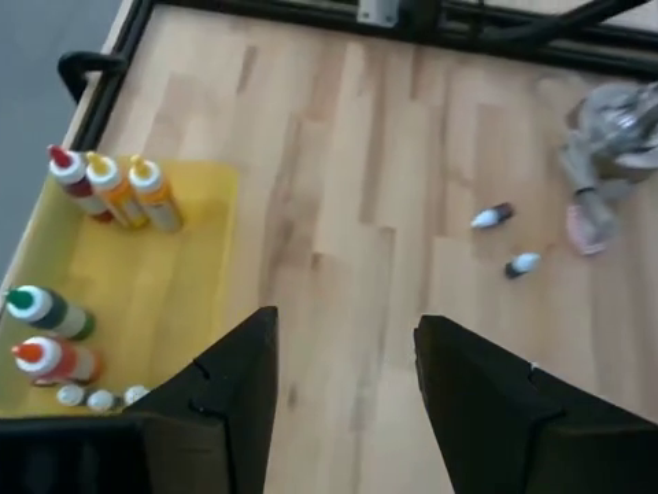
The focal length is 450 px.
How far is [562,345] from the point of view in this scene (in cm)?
47.4

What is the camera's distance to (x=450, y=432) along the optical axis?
8.7cm

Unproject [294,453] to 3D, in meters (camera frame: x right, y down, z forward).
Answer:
(-0.033, 0.194, 0.414)

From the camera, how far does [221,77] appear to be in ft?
1.85

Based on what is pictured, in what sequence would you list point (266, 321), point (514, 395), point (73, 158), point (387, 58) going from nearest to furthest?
point (514, 395) → point (266, 321) → point (73, 158) → point (387, 58)

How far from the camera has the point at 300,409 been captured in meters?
0.43

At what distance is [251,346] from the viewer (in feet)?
0.27

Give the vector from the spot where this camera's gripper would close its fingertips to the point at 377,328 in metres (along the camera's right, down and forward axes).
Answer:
(0.044, 0.065, 0.355)

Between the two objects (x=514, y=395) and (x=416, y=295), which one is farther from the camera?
(x=416, y=295)

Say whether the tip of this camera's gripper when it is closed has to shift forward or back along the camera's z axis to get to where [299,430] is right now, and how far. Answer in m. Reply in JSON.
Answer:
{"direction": "forward", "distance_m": 0.312}

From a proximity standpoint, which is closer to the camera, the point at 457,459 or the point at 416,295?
the point at 457,459

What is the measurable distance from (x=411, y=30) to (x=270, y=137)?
24.7 centimetres

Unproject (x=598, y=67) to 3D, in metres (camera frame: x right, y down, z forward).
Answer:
(0.362, -0.241, 0.609)

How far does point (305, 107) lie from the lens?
0.56 m

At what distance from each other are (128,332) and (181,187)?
0.17m

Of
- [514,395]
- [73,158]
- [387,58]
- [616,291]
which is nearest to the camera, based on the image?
[514,395]

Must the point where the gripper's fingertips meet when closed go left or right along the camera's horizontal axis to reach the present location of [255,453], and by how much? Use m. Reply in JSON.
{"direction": "left", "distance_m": 0.019}

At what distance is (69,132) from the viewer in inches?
19.84

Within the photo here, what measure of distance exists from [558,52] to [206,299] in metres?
0.56

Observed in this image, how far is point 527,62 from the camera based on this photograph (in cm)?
61.2

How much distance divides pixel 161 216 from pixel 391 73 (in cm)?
35.1

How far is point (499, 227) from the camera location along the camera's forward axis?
0.52 meters

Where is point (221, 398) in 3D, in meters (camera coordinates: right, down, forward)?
(-0.015, 0.021, 0.062)

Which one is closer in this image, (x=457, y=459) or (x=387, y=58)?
(x=457, y=459)

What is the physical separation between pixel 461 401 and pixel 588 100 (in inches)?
23.61

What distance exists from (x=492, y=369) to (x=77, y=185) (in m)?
0.43

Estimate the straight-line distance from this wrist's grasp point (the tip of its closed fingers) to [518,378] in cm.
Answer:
4.5
